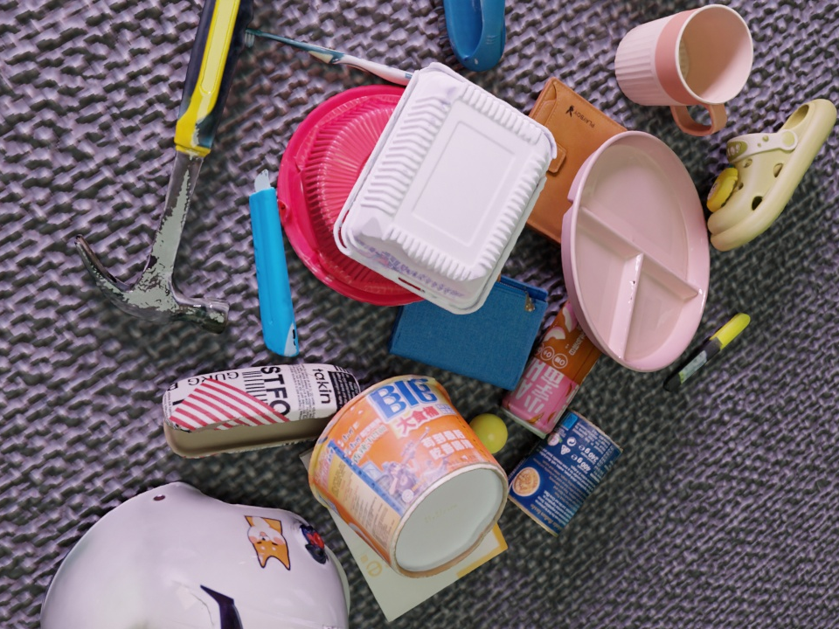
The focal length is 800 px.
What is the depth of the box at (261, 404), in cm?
69.5
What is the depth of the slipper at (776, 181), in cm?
82.7
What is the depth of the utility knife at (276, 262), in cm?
68.4
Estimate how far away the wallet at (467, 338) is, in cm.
75.6
